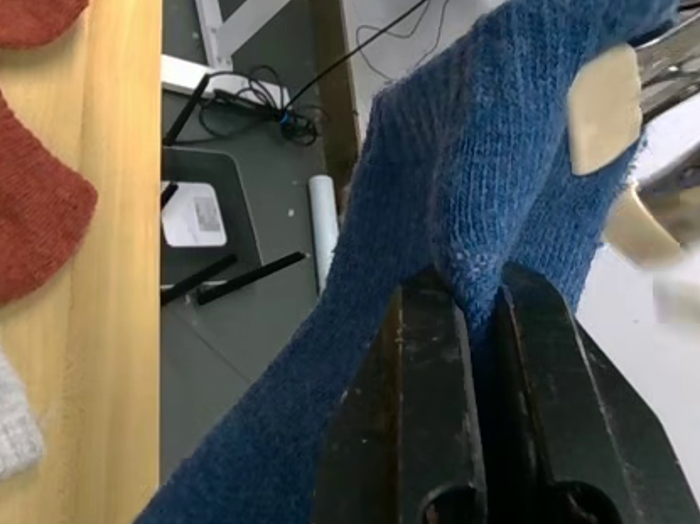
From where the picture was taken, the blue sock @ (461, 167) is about 9.2 cm away.
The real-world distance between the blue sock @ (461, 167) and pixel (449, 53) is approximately 3.0 cm.
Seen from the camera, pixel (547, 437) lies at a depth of 6.2 cm.
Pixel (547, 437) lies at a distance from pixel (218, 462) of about 5.9 cm.
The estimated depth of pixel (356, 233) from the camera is 12.8 cm.
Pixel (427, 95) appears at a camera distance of 11.4 cm.
